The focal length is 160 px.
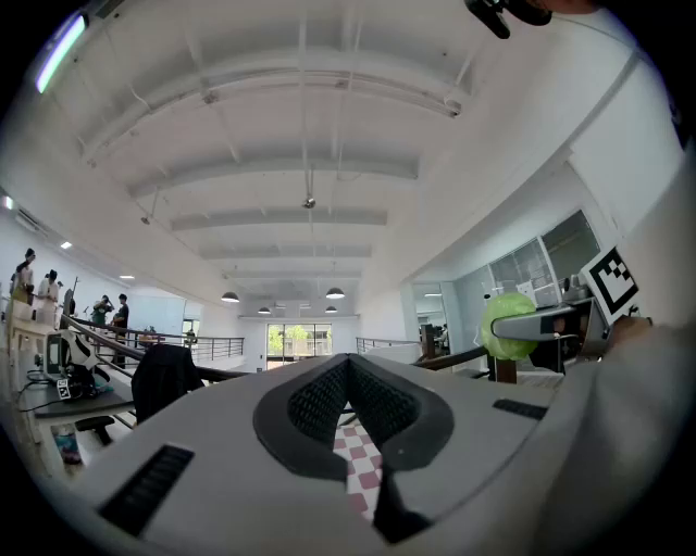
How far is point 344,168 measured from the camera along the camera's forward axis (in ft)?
7.74

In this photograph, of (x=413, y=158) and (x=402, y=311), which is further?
(x=402, y=311)

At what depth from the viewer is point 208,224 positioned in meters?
3.31

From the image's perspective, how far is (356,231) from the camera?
14.460 ft

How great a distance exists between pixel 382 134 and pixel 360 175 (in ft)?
2.41

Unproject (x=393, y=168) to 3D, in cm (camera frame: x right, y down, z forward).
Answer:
(77.3, -184.0, 247.4)

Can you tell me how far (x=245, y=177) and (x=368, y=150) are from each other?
2.04 meters

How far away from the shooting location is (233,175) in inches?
82.43

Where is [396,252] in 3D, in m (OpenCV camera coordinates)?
(1.088, -0.530, 3.591)

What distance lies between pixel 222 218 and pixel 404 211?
4266mm

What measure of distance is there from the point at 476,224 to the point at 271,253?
5.16 m

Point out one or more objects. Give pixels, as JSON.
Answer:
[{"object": "vegetable", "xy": [508, 305]}]

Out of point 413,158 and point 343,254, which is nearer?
point 413,158

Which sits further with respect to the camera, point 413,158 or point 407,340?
point 407,340

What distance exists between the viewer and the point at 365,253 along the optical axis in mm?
5351

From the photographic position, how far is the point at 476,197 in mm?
1401

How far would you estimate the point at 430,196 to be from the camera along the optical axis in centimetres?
226.2

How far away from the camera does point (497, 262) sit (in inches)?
119.76
